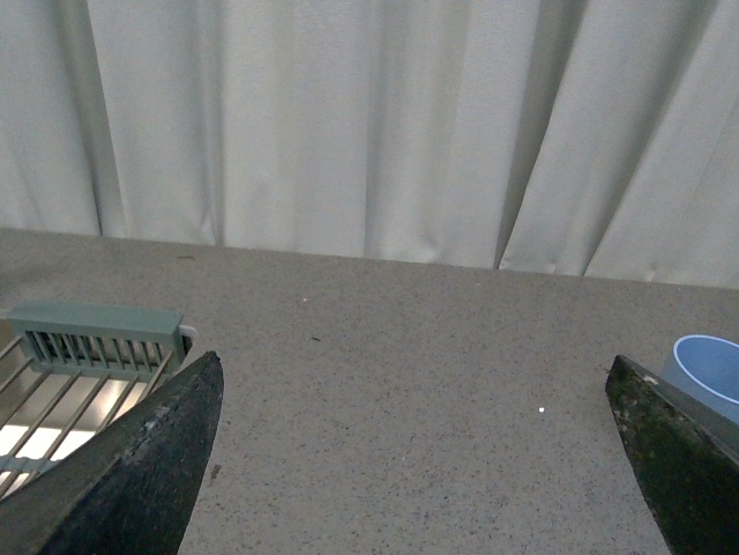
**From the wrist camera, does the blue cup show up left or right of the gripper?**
right

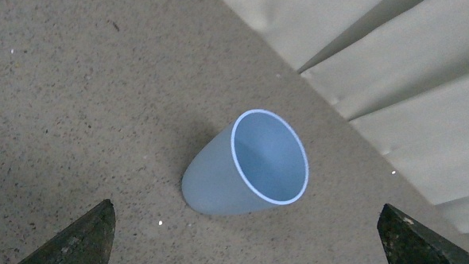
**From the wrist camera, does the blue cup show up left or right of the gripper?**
right

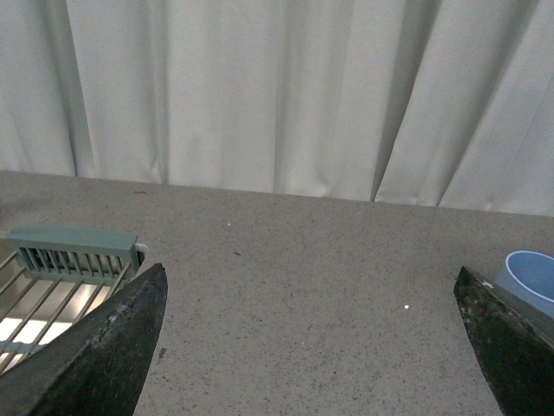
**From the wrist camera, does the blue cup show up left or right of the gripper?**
right

